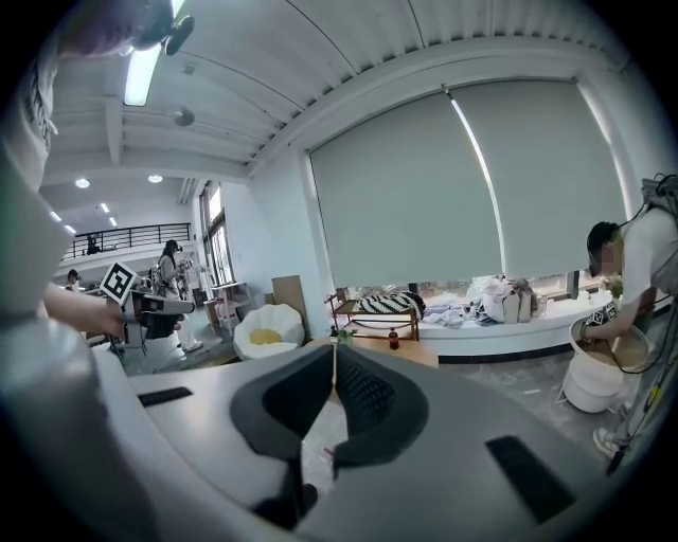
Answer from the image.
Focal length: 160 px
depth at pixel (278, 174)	6 ft
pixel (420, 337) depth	4 ft
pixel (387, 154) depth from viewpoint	4 ft
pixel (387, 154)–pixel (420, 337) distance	6 ft
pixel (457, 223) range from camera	4 ft
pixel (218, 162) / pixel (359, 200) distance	7 ft
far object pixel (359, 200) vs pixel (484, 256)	pixel (359, 200)
